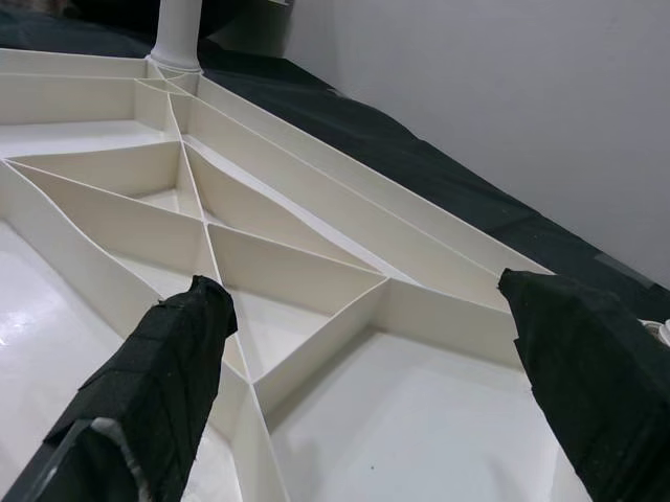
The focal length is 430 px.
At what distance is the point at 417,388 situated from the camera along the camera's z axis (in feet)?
0.74

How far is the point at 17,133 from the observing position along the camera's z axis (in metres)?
0.30

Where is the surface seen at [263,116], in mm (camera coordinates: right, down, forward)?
(-71, -124, 403)

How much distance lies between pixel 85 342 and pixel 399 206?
225 millimetres

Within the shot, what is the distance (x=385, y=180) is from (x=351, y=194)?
0.03 m

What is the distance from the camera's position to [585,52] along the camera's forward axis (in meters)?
0.55

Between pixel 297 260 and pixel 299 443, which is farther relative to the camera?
pixel 297 260

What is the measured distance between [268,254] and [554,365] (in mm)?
169

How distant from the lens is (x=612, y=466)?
67 mm

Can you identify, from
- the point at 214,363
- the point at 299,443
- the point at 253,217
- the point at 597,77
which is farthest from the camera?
the point at 597,77

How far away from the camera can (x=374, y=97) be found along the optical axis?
79.1 cm

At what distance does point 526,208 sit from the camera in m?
0.62

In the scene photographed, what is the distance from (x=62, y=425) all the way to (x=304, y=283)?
18.0 centimetres

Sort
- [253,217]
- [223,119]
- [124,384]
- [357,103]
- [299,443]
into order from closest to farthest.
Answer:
[124,384]
[299,443]
[253,217]
[223,119]
[357,103]

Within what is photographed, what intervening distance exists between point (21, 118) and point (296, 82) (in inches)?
22.36

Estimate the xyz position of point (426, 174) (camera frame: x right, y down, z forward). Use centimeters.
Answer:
(12.3, -10.5, 61.1)

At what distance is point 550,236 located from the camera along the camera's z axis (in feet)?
1.83

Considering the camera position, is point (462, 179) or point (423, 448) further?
point (462, 179)

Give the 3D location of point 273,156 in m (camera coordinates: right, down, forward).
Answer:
(-0.056, -0.078, 0.365)

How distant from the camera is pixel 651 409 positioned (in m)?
0.06

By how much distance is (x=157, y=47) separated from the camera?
437 mm

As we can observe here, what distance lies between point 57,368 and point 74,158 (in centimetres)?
13.2

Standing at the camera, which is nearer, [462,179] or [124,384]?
[124,384]
